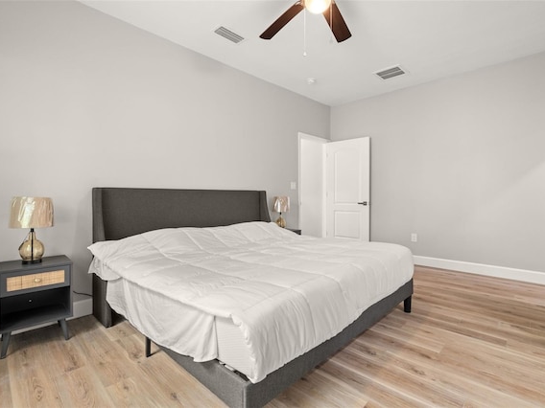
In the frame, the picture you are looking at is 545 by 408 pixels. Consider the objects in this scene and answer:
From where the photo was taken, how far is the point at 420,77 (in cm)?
423

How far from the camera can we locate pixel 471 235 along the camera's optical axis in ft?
13.4

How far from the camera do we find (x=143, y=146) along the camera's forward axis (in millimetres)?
3110

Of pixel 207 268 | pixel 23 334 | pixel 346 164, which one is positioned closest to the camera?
pixel 207 268

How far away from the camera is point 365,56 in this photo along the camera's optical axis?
3.59m

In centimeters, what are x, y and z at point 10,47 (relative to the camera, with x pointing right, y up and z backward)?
(-210, 126, -238)

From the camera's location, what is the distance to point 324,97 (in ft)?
16.8

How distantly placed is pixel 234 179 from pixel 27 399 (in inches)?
115

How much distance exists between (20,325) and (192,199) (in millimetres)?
1827

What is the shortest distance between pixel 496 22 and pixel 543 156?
1.77m

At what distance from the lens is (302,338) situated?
55.5 inches

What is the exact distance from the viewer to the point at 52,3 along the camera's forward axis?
2.56 metres

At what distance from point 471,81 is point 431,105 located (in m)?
0.57

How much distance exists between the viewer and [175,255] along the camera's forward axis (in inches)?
95.4

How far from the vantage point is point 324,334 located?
155 cm

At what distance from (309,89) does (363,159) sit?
5.02ft

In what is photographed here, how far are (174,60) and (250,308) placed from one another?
3109mm

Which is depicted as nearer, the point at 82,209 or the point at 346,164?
the point at 82,209

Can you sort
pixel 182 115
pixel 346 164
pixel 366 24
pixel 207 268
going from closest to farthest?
pixel 207 268 < pixel 366 24 < pixel 182 115 < pixel 346 164

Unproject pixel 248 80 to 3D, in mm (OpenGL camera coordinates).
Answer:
(-334, 1767, -4174)

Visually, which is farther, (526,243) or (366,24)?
(526,243)

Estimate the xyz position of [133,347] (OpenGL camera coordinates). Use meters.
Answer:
(-1.00, -1.04, -2.13)

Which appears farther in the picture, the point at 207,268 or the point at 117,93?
the point at 117,93
